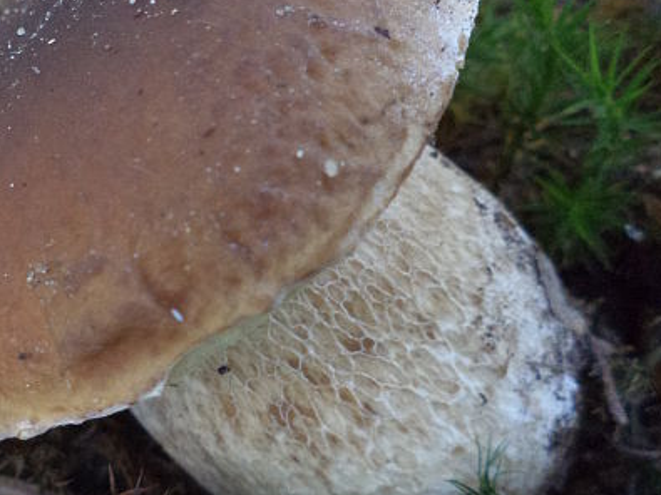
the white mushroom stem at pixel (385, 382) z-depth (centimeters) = 16.0
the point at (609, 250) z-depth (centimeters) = 19.4
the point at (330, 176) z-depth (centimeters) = 12.8
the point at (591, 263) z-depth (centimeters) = 19.5
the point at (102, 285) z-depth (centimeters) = 12.8
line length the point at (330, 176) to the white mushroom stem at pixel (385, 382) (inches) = 1.6
